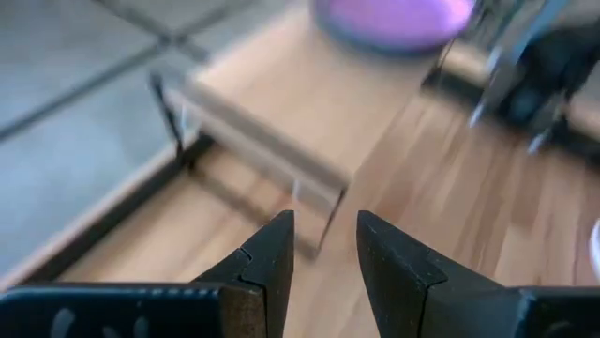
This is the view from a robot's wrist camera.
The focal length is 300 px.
the purple plate at (x=409, y=24) less than 700 mm from the end effector fingertips
Return JSON.
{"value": true}
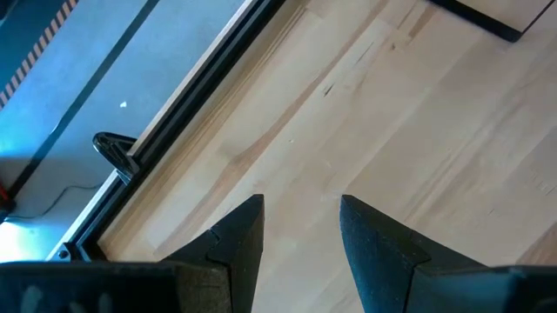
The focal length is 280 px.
the short dark bracket at (x=113, y=144) less than 100 mm from the end effector fingertips
Return JSON.
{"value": false}
